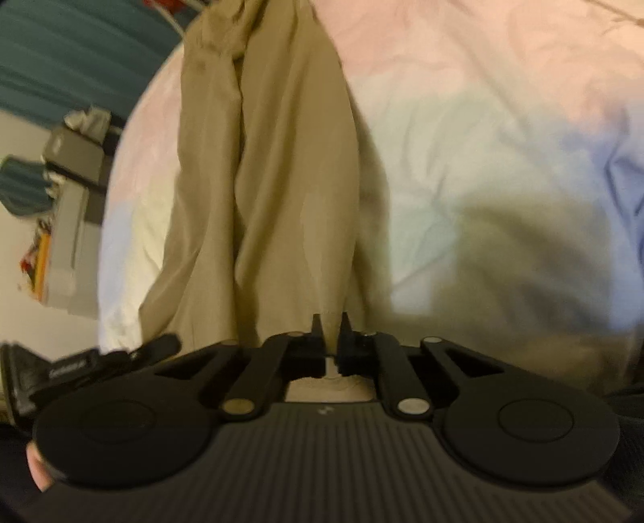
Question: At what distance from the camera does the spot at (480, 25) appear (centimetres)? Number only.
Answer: 17.3

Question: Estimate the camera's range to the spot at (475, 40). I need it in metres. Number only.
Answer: 0.176

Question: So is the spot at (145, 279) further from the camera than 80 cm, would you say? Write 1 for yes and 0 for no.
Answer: 0

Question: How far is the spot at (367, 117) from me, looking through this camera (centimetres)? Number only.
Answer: 22.1

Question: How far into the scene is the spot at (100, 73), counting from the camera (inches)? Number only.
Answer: 46.8

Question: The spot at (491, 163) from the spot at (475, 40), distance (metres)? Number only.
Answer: 0.118

